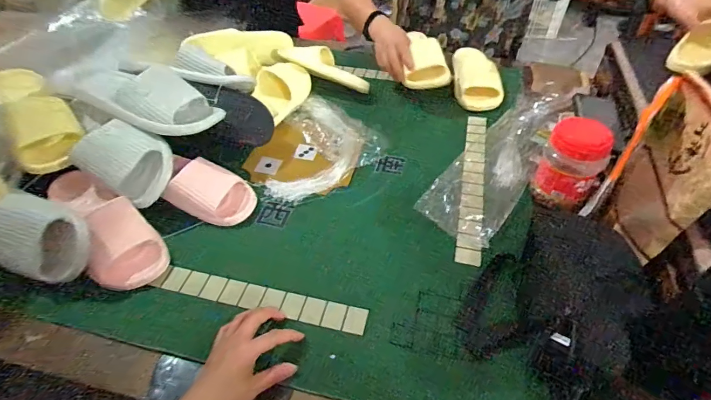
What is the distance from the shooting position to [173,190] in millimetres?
620

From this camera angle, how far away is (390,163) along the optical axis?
30.29 inches

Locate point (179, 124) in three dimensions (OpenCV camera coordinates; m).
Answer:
(-0.285, -0.123, 0.649)

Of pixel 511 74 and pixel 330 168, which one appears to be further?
pixel 511 74

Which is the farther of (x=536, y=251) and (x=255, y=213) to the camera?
(x=255, y=213)

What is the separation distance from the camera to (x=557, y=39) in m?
2.435

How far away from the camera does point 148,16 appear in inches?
41.18

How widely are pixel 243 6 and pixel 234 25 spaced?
2.80 inches

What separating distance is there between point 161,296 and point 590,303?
60.2 cm

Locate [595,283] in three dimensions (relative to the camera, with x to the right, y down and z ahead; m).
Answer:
(0.337, 0.117, 0.562)

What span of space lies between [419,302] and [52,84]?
30.87 inches

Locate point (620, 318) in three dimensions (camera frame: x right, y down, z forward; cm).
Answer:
(34.4, 15.4, 52.0)

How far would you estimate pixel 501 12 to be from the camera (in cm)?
102.1

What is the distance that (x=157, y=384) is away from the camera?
0.497 metres

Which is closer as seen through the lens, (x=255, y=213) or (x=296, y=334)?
(x=296, y=334)

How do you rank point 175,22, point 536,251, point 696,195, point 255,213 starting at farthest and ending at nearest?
point 175,22
point 255,213
point 536,251
point 696,195

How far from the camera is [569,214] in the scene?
2.177 feet

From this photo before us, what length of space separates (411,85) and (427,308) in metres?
0.501

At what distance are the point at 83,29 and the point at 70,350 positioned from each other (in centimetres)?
88.2

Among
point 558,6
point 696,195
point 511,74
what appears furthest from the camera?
point 558,6

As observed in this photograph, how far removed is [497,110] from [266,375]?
2.328 ft

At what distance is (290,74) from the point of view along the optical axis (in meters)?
0.853

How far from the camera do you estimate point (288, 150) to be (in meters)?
0.800
